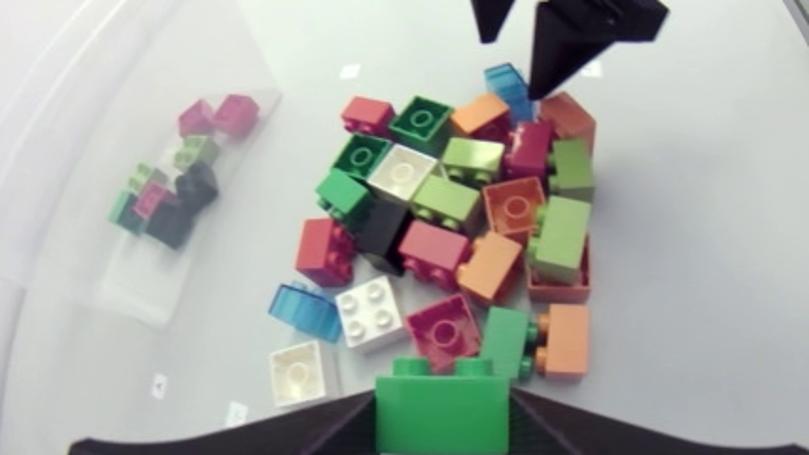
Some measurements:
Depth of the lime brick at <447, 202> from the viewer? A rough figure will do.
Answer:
Relative to the camera, the lime brick at <447, 202> sits at a depth of 22 centimeters.
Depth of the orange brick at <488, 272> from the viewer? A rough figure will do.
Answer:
Relative to the camera, the orange brick at <488, 272> sits at a depth of 20 centimeters.
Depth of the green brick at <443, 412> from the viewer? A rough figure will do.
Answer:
Relative to the camera, the green brick at <443, 412> sits at a depth of 10 centimeters.
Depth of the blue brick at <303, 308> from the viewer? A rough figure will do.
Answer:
Relative to the camera, the blue brick at <303, 308> sits at a depth of 22 centimeters.
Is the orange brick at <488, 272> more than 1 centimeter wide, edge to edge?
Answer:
yep
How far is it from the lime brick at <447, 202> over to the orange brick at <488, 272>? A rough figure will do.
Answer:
The lime brick at <447, 202> and the orange brick at <488, 272> sit about 5 centimeters from each other.
